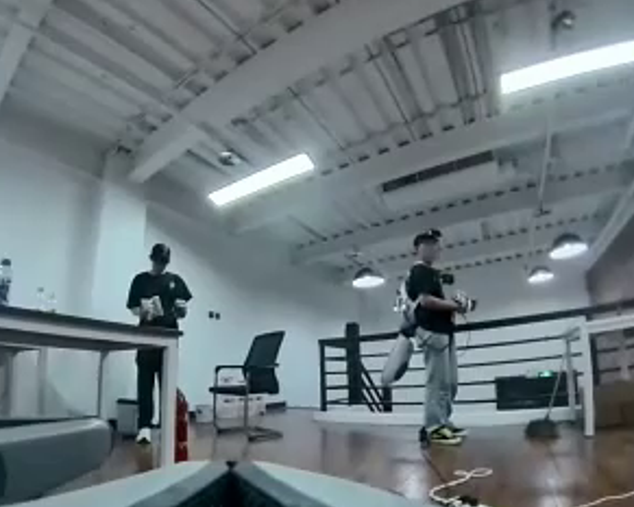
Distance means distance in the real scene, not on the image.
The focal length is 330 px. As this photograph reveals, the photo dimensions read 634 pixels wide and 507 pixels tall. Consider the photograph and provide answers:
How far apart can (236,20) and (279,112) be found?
105.6 cm

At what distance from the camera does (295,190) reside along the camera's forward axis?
14.443 feet

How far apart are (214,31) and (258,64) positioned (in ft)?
1.373

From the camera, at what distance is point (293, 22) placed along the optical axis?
2298 millimetres

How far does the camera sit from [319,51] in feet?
7.324

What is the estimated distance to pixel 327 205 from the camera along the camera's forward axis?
16.600ft

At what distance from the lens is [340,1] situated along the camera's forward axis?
217.3 centimetres

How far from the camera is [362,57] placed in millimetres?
2670

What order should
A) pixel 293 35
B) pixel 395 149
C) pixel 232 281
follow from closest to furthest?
pixel 293 35, pixel 395 149, pixel 232 281

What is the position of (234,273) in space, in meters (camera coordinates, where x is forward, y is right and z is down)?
(4.649, -1.185, 0.275)

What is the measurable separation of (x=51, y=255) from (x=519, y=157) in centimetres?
529.4

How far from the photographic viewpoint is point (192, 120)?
257.0 centimetres

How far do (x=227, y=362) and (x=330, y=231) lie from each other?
293.8 centimetres

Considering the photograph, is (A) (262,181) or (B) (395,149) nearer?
(A) (262,181)

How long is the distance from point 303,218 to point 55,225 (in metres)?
3.678

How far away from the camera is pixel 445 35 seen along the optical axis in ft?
8.199

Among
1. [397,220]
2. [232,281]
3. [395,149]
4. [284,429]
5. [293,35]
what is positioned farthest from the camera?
[397,220]

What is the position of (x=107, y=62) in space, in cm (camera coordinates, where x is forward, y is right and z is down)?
(220.3, -161.7, -165.7)

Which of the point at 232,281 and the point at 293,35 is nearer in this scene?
the point at 293,35

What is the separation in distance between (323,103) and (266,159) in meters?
1.020

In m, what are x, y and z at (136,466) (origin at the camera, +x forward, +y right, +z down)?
(1.415, -0.969, 1.198)

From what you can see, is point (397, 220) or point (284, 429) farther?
point (397, 220)

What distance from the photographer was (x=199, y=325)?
3862 mm
